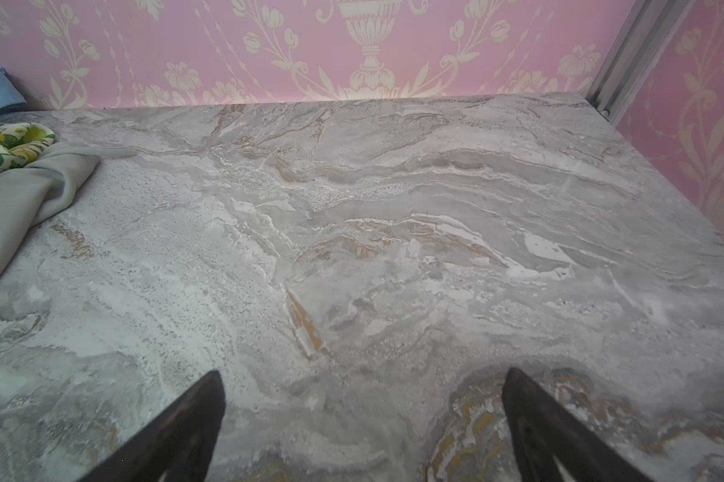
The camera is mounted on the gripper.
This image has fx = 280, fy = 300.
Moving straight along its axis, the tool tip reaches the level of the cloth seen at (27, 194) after 183 millimeters.
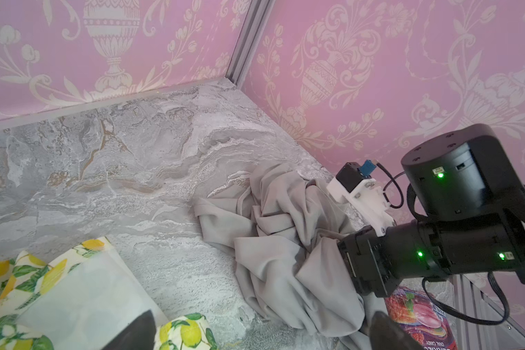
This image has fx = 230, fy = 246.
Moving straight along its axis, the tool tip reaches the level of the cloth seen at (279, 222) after 196 millimeters.
